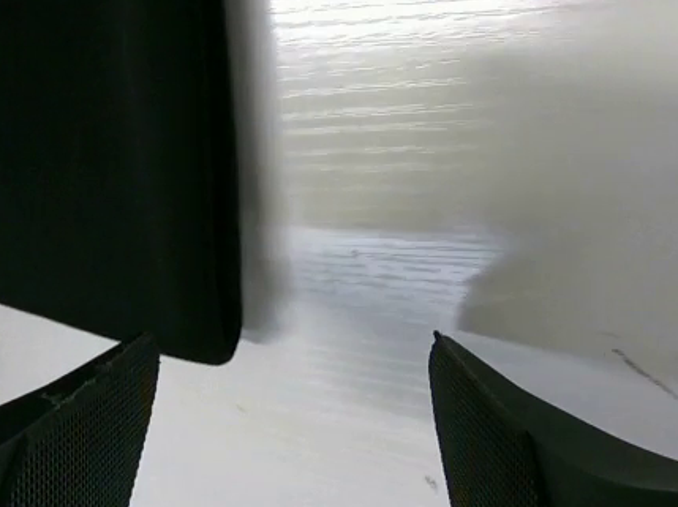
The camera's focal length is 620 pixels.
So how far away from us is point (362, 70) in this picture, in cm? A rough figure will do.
Estimated at 14 cm.
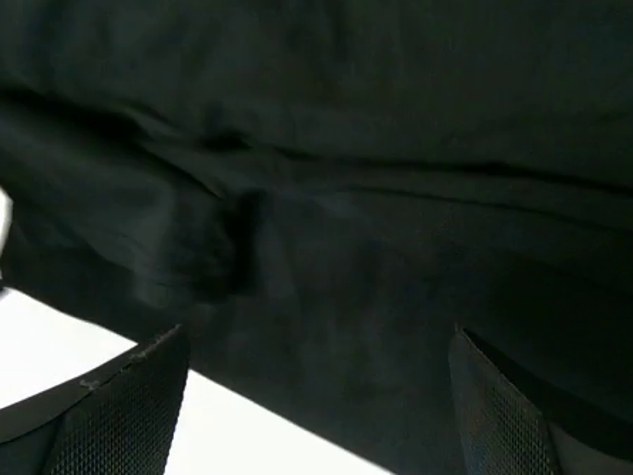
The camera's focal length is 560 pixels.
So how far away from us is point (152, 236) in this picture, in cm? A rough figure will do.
Estimated at 22 cm.
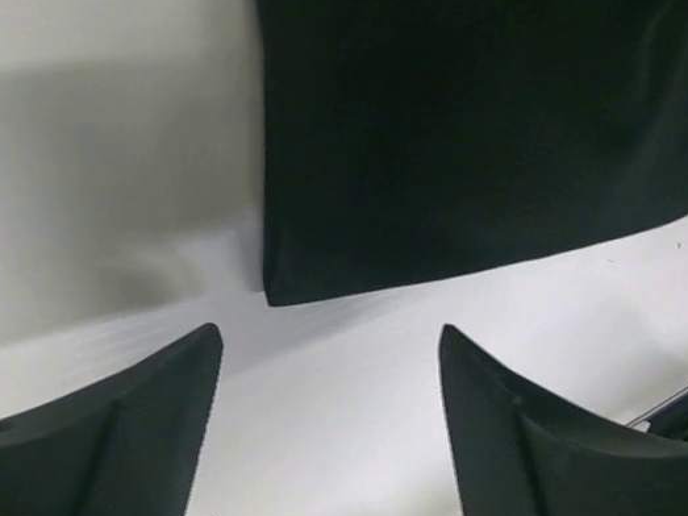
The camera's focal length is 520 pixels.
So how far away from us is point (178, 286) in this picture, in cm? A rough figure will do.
Estimated at 15 cm.
